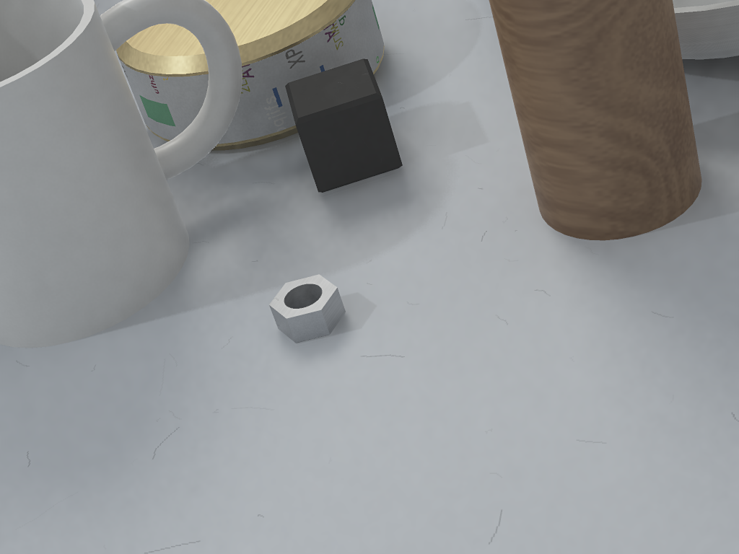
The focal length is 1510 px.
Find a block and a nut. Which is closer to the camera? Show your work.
Block: pixel (343, 125), depth ≈ 43.7 cm
Nut: pixel (307, 308), depth ≈ 38.9 cm
Compare the depths: 38.9 < 43.7
Closer: nut
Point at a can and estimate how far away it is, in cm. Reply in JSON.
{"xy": [267, 60], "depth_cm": 46.3}
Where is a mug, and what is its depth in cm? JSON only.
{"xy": [93, 164], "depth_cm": 40.0}
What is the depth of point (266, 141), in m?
0.48
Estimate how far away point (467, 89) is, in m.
0.48
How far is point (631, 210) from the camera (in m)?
0.39
